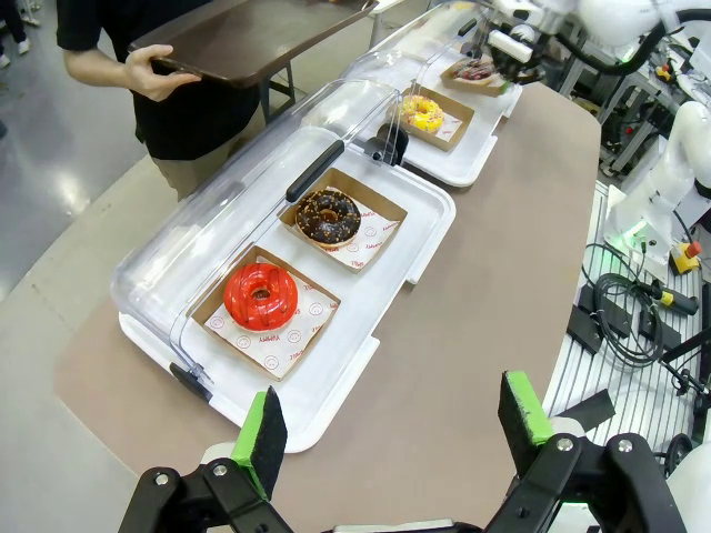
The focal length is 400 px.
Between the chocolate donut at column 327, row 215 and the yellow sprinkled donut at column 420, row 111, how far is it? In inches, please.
About 12.6 in

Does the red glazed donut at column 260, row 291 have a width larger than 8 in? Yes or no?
No

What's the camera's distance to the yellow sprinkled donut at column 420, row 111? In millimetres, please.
About 721 mm

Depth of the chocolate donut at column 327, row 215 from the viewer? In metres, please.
About 0.568 m

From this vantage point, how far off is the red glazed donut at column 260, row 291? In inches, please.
About 19.5 in

